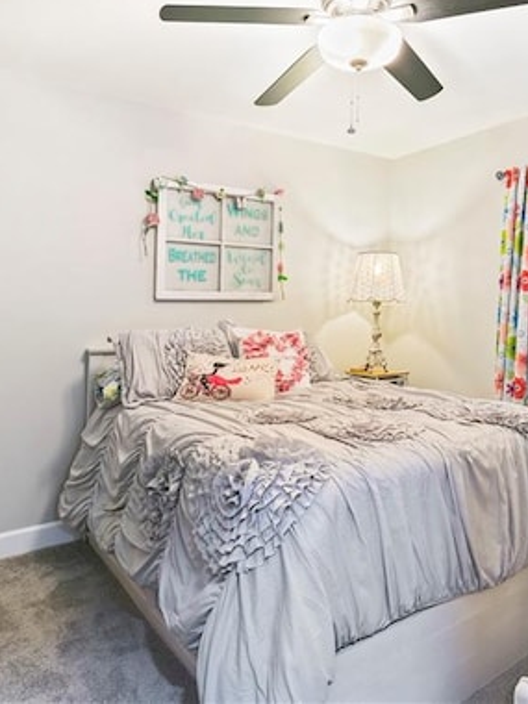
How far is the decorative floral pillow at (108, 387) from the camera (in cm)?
262.1
